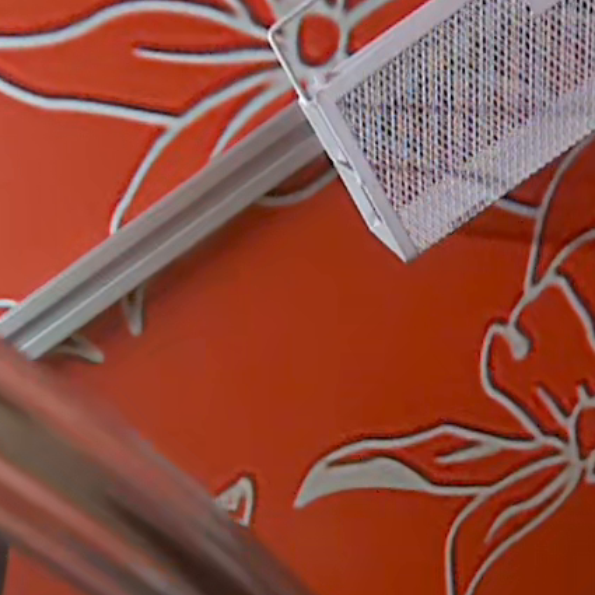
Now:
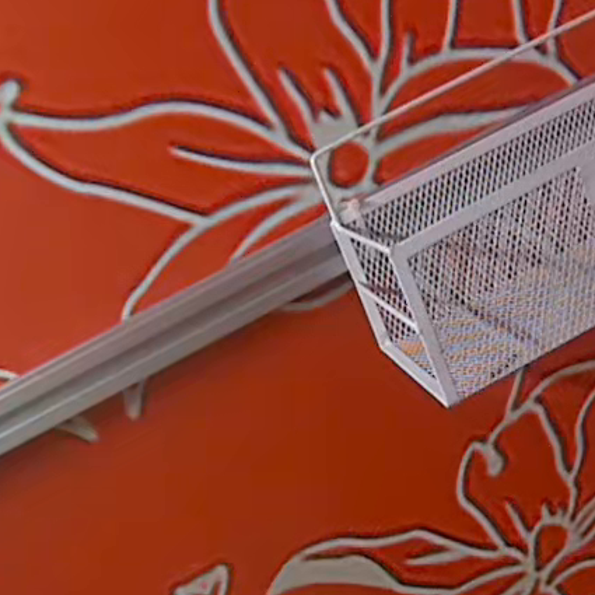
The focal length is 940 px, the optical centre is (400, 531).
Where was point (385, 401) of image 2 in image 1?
[391, 292]
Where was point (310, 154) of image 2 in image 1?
[273, 33]
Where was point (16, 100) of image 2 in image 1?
out of view
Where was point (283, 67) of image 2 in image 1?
out of view
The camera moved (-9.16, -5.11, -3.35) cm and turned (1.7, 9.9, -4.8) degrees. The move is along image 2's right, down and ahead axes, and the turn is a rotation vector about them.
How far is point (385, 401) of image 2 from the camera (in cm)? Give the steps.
In image 1: (391, 292)
Lens distortion: small, but non-square pixels can throw off triangulation
Estimated depth ≈ 66.0 cm
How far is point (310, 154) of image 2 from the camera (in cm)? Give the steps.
In image 1: (273, 33)
Lens distortion: small, but non-square pixels can throw off triangulation
Estimated depth ≈ 58.9 cm
